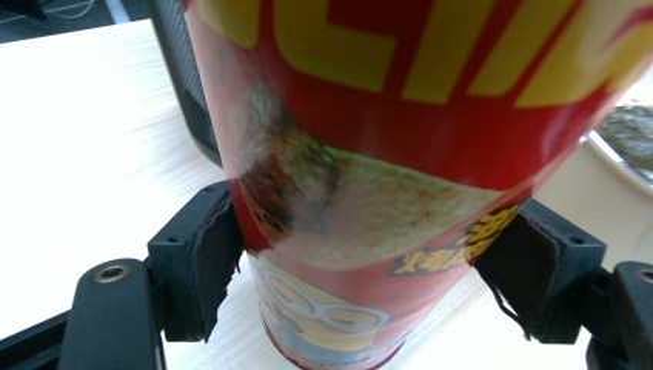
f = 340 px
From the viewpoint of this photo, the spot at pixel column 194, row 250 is 7 centimetres away.
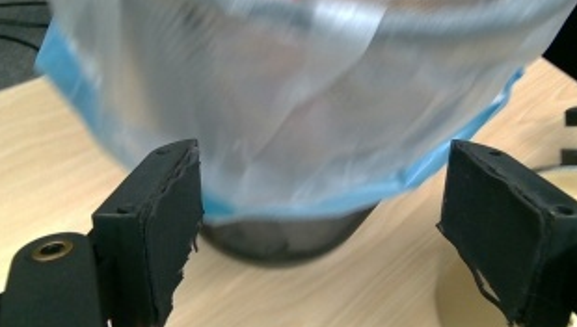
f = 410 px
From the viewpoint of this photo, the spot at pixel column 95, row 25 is 15 centimetres away.
